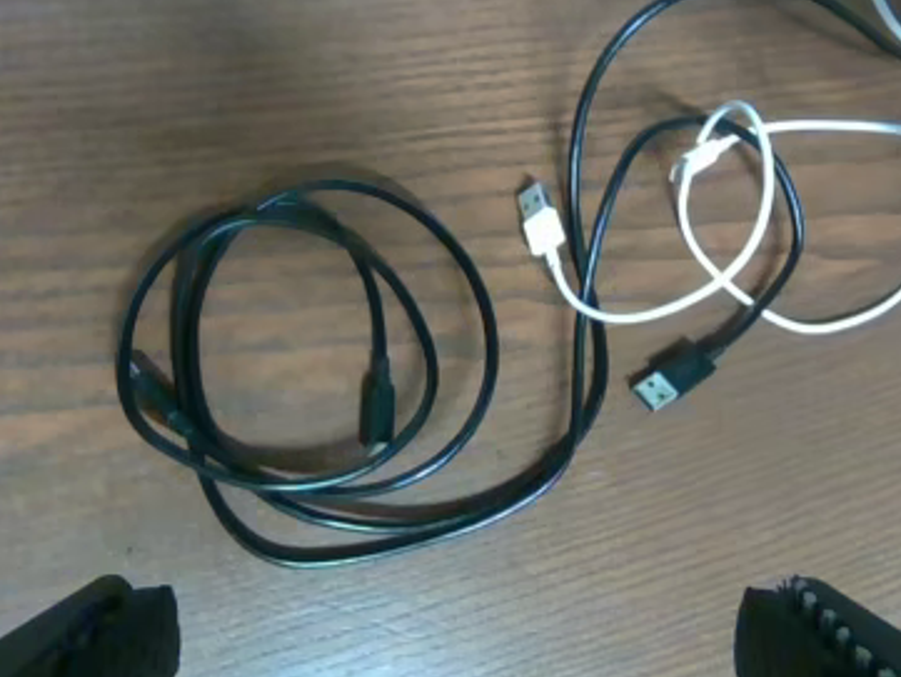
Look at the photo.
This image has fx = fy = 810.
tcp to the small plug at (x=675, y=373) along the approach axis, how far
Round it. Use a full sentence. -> The along-axis distance from the fingertips to the small plug at (x=675, y=373) works out to 21 cm.
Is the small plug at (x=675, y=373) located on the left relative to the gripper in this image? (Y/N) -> N.
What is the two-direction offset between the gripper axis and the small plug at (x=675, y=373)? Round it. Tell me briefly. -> Go 8 cm right and 8 cm down.
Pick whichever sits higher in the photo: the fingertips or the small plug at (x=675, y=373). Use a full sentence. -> In the photo, the small plug at (x=675, y=373) appears higher than the fingertips.
